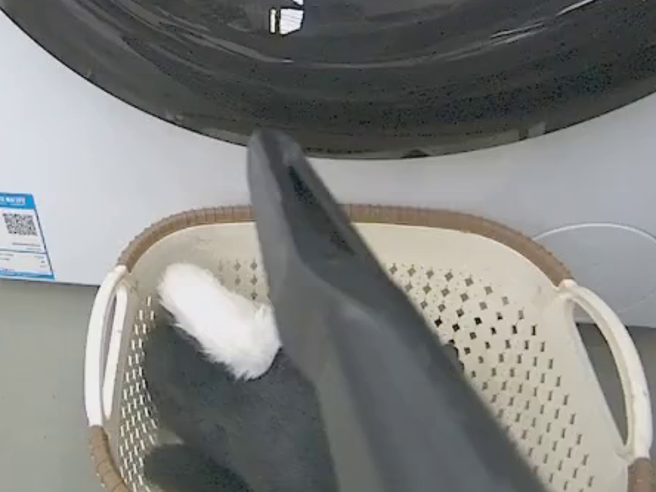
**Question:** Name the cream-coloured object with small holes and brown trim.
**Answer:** A laundry basket

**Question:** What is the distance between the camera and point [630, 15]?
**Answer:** 15.3 in

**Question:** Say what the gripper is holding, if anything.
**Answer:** Nothing clearly visible

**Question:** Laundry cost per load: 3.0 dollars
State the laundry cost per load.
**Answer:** The laundry cost per load is 3.0 dollars.

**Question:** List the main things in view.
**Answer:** Washing machine or dryer, laundry basket, dark fabric, fluffy white item, gripper, label

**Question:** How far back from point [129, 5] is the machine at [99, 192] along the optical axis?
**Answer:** 5.9 in

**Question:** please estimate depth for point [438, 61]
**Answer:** 15.9 in

